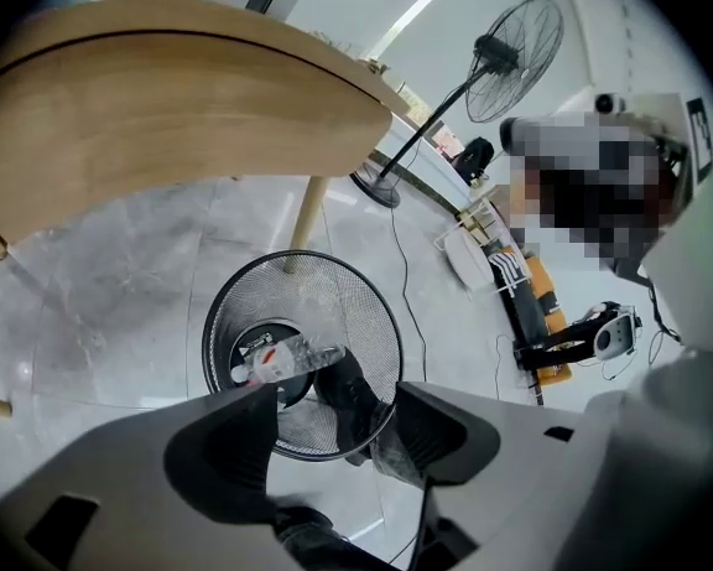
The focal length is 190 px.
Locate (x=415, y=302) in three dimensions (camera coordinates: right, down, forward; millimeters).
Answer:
(256, 74, 796)

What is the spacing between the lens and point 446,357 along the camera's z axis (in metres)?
0.765

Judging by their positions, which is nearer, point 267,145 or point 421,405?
point 421,405

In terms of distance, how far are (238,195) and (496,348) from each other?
181.1cm

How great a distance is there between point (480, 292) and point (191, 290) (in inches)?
72.54

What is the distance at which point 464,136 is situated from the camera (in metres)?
1.454

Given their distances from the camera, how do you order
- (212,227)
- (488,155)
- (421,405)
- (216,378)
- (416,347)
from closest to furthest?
(421,405) → (216,378) → (212,227) → (416,347) → (488,155)

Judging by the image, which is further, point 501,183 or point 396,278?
point 501,183

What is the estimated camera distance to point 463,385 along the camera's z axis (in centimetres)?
76.3

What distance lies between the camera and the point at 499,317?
5.164 feet

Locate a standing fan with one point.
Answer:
(513,50)

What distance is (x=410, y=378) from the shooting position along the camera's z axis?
591 mm

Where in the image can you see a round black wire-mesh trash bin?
[357,309]

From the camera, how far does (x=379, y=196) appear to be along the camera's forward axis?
1015mm

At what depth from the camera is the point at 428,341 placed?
2.414 ft

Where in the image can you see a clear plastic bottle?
(280, 359)

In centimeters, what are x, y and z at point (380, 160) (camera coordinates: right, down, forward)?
(21.0, -102.9, 138.1)

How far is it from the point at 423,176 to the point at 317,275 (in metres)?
1.827

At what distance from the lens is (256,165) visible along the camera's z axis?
0.151m

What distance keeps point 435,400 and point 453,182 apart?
7.313ft
